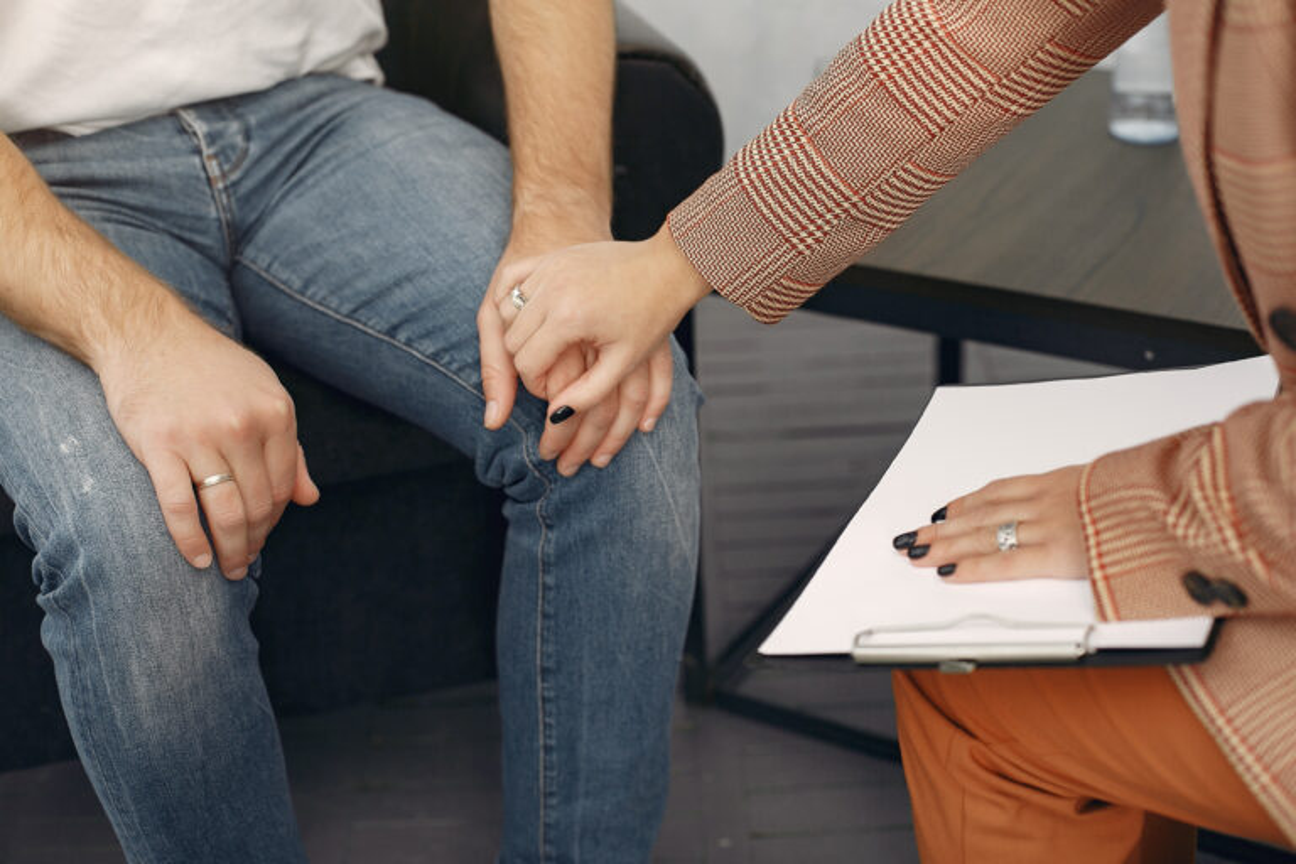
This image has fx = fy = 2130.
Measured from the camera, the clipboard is 1193 mm away.
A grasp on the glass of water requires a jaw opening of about 52 mm.
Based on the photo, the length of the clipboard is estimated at 306 mm.
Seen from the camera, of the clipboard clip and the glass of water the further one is the glass of water.
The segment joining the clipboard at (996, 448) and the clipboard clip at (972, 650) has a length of 198 mm.
